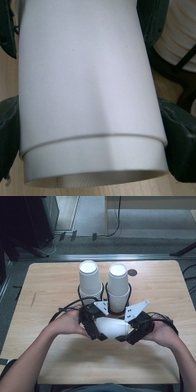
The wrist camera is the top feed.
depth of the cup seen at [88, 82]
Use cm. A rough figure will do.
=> 7 centimetres.
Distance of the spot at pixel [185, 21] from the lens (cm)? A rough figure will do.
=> 18 centimetres.
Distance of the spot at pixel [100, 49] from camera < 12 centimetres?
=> Yes.
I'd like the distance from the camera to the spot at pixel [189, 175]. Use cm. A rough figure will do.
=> 8 centimetres.
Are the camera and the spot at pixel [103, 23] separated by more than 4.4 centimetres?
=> Yes.
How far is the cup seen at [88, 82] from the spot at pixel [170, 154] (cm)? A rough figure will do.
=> 5 centimetres.
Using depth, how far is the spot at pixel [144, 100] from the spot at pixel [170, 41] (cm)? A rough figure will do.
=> 15 centimetres.
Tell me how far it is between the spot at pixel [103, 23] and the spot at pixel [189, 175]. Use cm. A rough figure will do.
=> 7 centimetres.
